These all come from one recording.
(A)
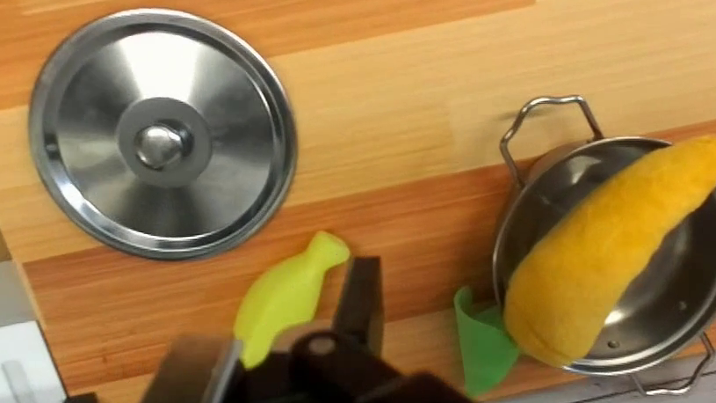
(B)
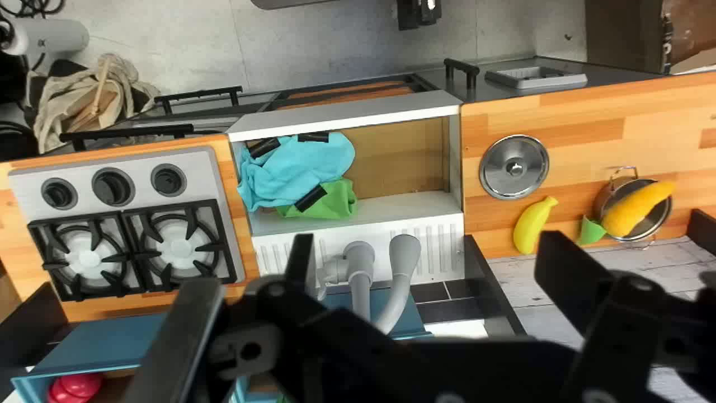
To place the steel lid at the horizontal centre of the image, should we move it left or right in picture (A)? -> right
